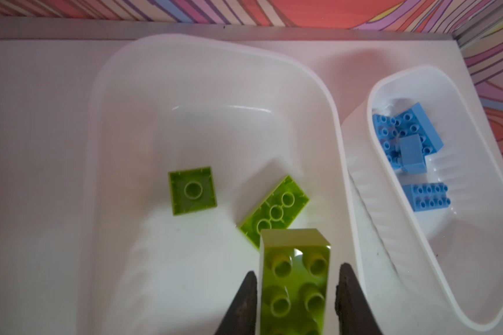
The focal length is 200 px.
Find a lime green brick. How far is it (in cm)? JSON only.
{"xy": [294, 291], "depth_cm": 8.2}
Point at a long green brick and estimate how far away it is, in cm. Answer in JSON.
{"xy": [274, 208], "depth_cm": 17.6}
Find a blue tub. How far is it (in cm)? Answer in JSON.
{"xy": [484, 257], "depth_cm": 24.2}
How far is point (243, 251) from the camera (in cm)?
17.9
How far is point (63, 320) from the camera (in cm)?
13.3
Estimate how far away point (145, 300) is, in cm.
14.2
